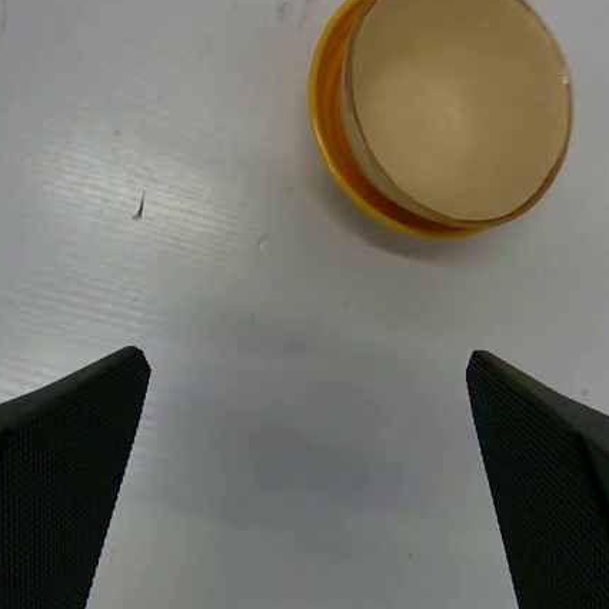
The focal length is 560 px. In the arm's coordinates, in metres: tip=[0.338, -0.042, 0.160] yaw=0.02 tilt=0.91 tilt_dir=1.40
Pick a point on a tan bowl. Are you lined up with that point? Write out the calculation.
Tan bowl: at (458, 105)
Spot straight below the gripper: (250, 327)
Error right in the image: about 0.103 m
Error up in the image: about 0.118 m
Image right, in the arm's axes = (cos(yaw), sin(yaw)) = (cos(0.02), sin(0.02)) = (1.000, 0.020)
Image up, in the arm's axes = (-sin(yaw), cos(yaw)) = (-0.020, 1.000)
Move = error right * image right + error up * image up = 0.103 * (1.000, 0.020) + 0.118 * (-0.020, 1.000) = (0.101, 0.120) m
Target = tip + move = (0.338, -0.042) + (0.101, 0.120) = (0.439, 0.078) m
Distance to move = sqrt(0.101^2 + 0.120^2) = 0.157 m
Lined up (within 0.02 m)? 0.157 >= 0.02, so no
